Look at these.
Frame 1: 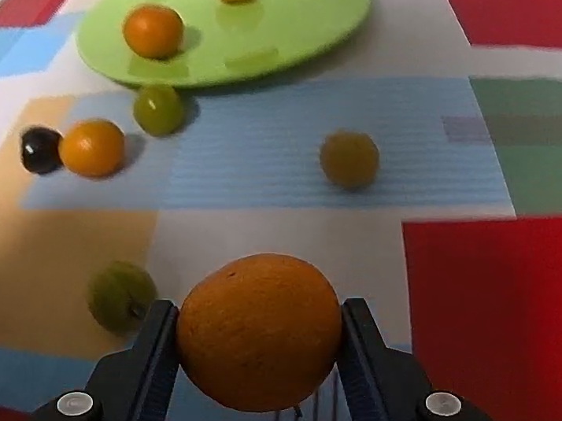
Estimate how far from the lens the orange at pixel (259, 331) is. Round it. 0.10 metres, roughly.
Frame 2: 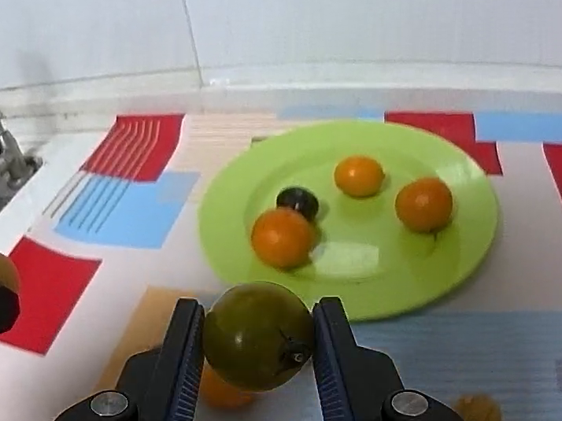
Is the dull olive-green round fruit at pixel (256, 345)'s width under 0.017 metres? no
